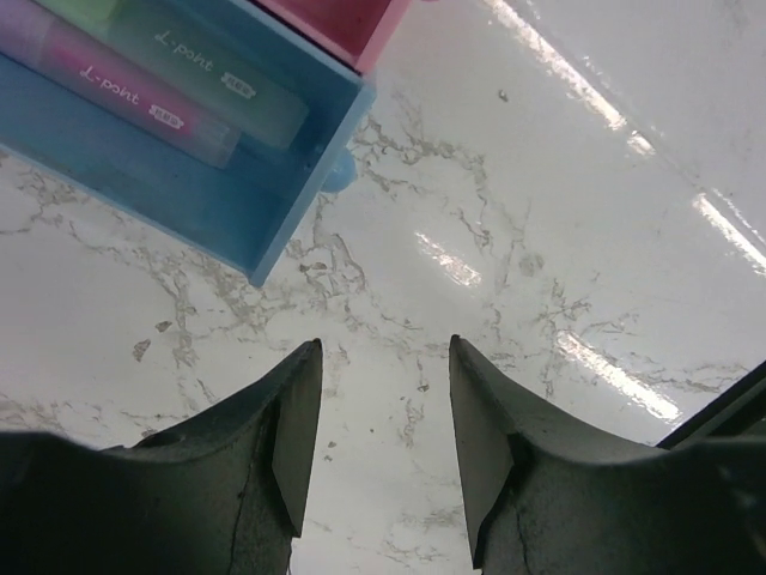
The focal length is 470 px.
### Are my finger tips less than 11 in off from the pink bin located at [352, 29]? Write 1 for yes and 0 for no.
1

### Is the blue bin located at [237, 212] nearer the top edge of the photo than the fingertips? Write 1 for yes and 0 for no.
1

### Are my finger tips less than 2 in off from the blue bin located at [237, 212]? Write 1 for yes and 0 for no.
0

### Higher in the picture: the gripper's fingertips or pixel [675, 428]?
the gripper's fingertips

